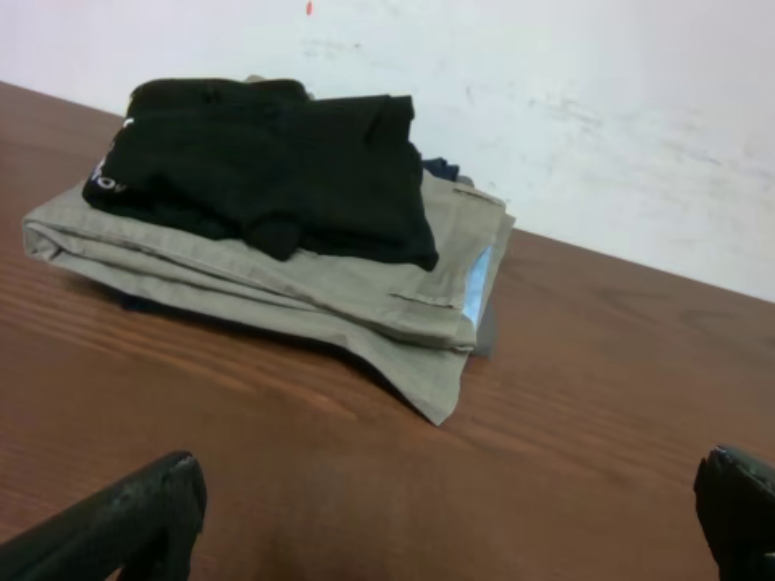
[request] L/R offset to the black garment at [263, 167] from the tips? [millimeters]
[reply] Best guess: 121 millimeters left.
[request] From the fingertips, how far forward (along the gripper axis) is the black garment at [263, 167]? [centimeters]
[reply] I'd say 26.3 centimeters.
